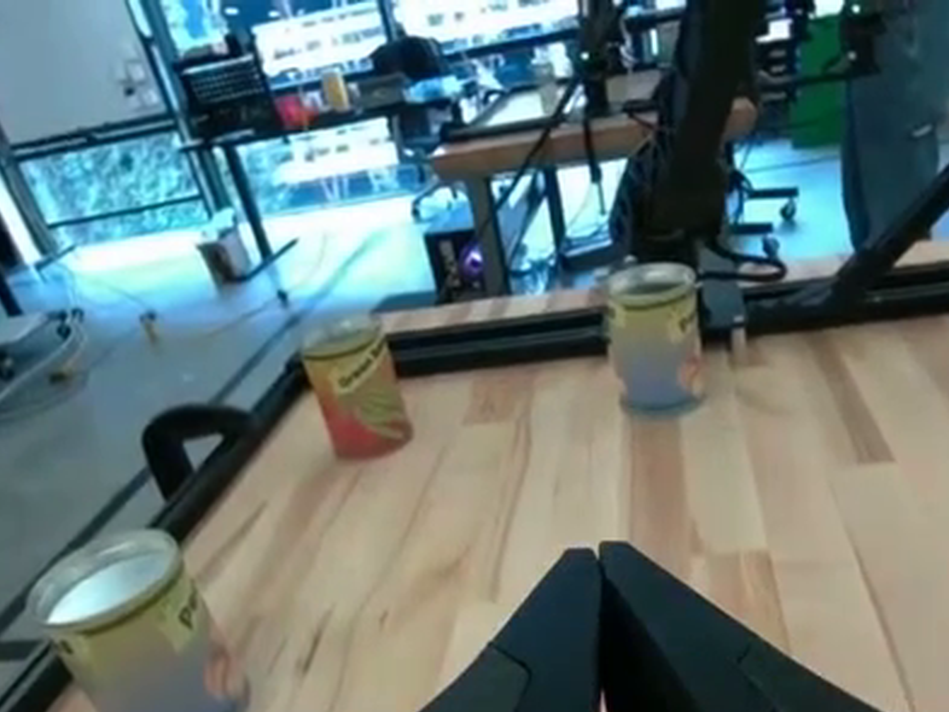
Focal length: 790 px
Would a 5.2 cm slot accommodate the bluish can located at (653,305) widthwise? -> no
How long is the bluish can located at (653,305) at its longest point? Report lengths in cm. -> 11.1 cm
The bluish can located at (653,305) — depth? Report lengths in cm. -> 54.9 cm
